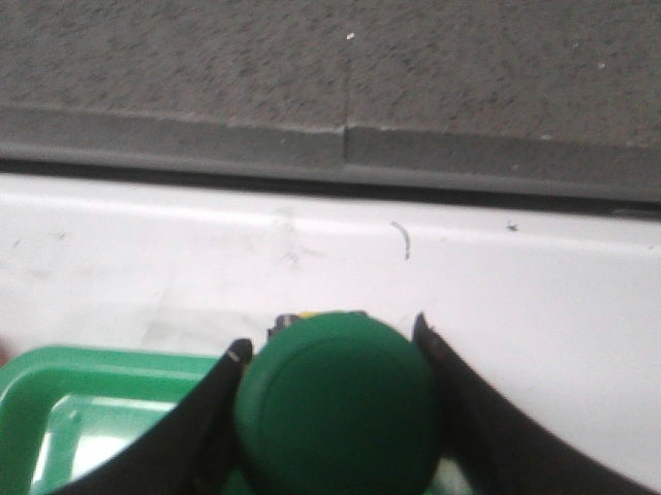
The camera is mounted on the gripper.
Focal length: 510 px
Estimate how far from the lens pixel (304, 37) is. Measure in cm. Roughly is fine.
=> 27 centimeters.
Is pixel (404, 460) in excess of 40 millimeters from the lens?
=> Yes.
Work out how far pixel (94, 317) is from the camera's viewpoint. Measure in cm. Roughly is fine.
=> 31 centimeters.
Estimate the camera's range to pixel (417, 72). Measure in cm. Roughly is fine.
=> 26 centimeters.
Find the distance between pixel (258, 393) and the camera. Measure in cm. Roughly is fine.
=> 9 centimeters.
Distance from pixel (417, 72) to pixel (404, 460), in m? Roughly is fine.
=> 0.21 meters.
